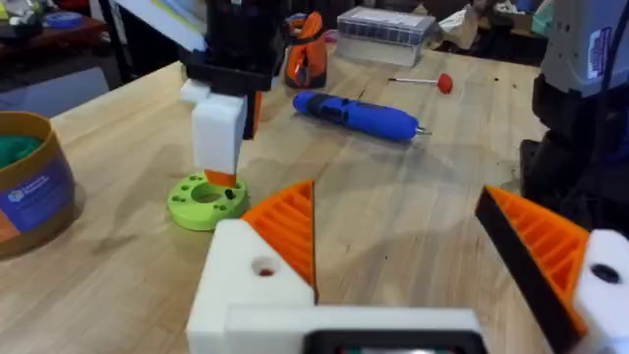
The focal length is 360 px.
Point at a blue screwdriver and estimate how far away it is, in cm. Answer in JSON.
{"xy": [359, 112], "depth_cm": 54.3}
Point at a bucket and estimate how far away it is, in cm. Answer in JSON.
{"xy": [28, 187], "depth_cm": 32.9}
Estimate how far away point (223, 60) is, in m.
0.277
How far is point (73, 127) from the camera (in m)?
0.556
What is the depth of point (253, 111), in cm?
33.2
